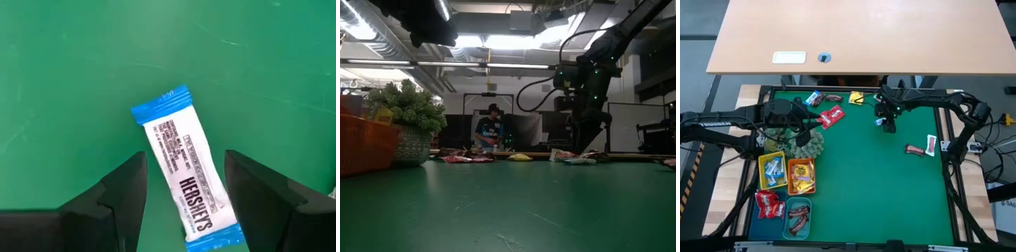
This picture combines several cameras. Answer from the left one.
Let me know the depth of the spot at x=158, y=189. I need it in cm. roughly 13.5 cm
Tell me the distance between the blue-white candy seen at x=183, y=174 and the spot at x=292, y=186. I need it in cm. roughly 6.7 cm
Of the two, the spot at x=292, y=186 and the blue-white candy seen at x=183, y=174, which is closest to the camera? the spot at x=292, y=186
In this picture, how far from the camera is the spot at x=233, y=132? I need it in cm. roughly 13.5 cm
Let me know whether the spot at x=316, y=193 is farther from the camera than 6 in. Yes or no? no
